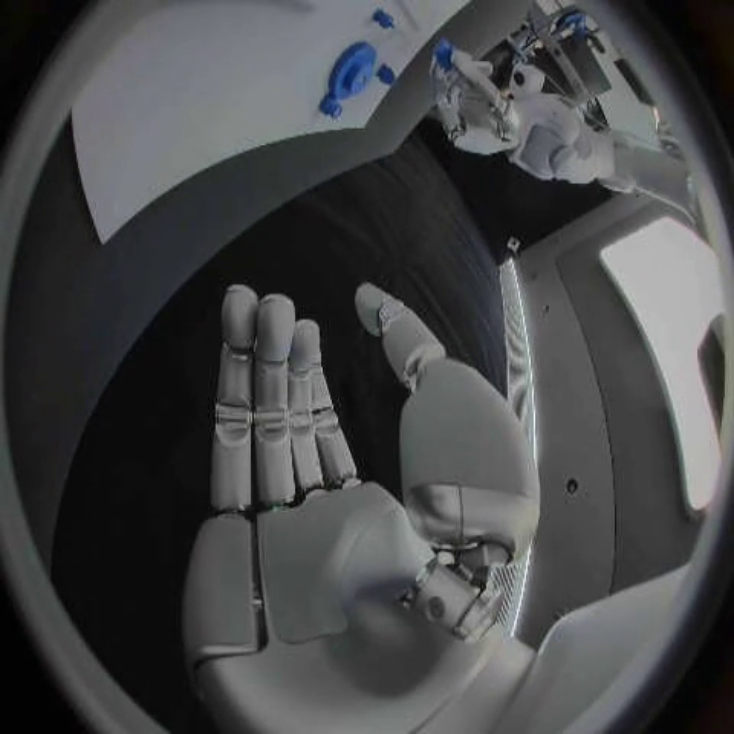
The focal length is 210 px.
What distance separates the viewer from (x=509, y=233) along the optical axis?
7.209ft

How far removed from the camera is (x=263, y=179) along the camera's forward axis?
20.4cm

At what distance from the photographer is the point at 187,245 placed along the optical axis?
0.16m

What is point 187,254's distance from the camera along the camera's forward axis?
169mm

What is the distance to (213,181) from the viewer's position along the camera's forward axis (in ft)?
0.44

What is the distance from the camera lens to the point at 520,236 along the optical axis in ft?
7.00

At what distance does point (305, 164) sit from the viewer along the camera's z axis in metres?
0.26
